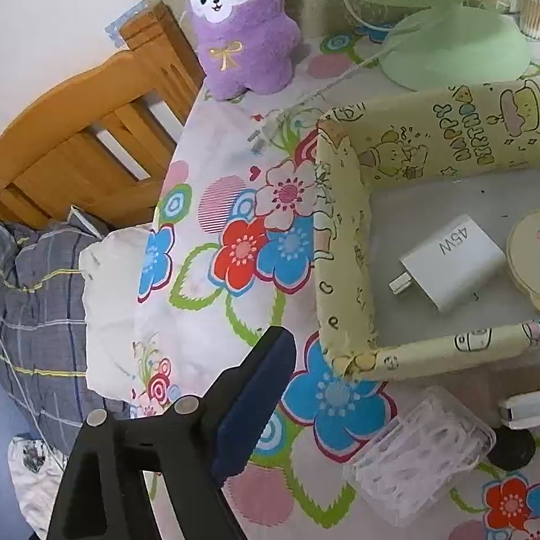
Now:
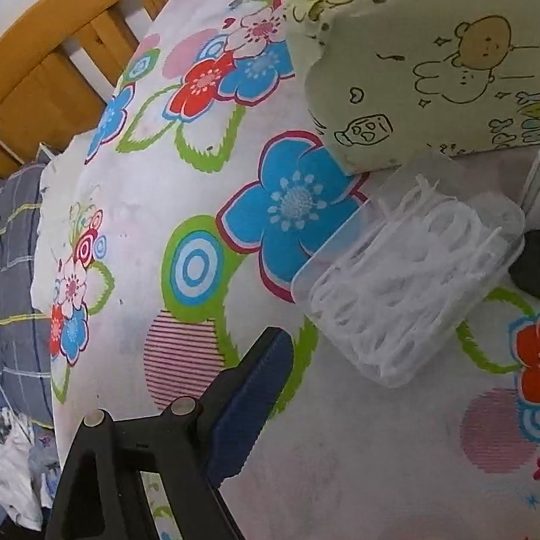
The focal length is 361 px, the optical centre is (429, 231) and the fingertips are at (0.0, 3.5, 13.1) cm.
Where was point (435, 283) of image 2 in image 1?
[434, 471]
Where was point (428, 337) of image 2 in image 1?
[429, 496]
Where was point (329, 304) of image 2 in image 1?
[366, 478]
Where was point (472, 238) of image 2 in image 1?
[459, 445]
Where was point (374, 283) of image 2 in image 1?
[394, 468]
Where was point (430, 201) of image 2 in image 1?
[432, 421]
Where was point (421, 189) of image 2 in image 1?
[426, 410]
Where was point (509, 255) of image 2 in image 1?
[486, 449]
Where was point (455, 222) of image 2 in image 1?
[448, 436]
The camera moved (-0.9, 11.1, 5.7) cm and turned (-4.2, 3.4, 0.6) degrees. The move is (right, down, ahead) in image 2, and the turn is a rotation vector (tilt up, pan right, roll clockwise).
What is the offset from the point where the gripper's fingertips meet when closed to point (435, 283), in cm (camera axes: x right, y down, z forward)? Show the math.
Match in image 1: (434, 471)
Lens distortion: too large to triangulate
Estimated depth ≈ 13.5 cm
Right of the camera = (x - centre x) * depth / focal length = (435 - 429) * 13.5 / 361 = 0.2 cm
Down from the camera = (y - centre y) * depth / focal length = (283 - 231) * 13.5 / 361 = 1.9 cm
From the fingertips = (right, down, depth) - fingertips = (0.2, 1.9, 13.5) - (0.0, 3.5, 13.1) = (0.2, -1.6, 0.4) cm
Between the fingers? maybe
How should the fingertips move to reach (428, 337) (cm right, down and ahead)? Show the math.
Match in image 1: (429, 496)
Lens distortion: too large to triangulate
Estimated depth ≈ 13.3 cm
Right of the camera = (x - centre x) * depth / focal length = (428 - 429) * 13.3 / 361 = 0.0 cm
Down from the camera = (y - centre y) * depth / focal length = (337 - 231) * 13.3 / 361 = 3.9 cm
From the fingertips = (right, down, depth) - fingertips = (0.0, 3.9, 13.3) - (0.0, 3.5, 13.1) = (0.0, 0.4, 0.2) cm
Between the fingers? yes
